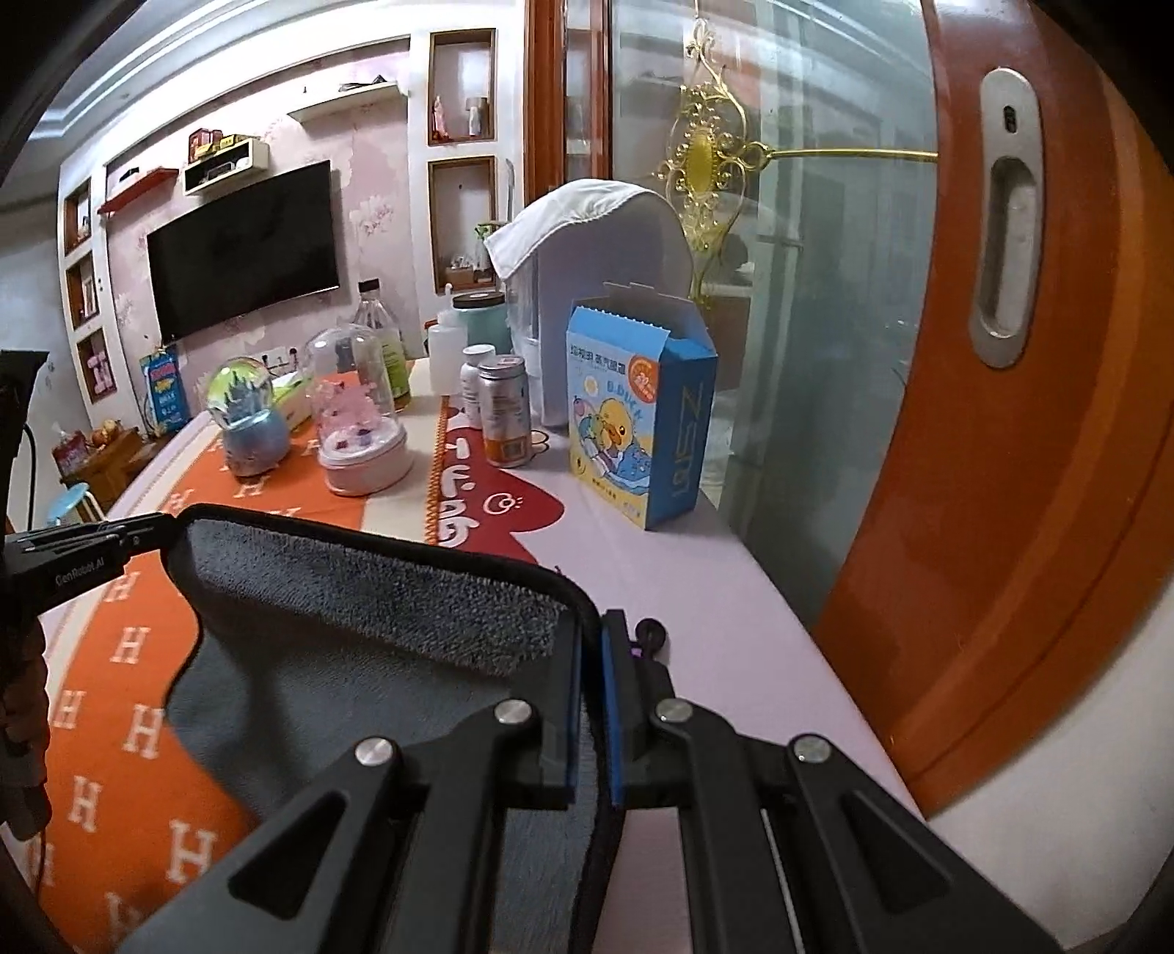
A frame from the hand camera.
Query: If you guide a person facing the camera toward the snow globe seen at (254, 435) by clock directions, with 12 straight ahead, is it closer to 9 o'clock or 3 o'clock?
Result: 3 o'clock
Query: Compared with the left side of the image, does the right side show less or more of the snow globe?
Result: less
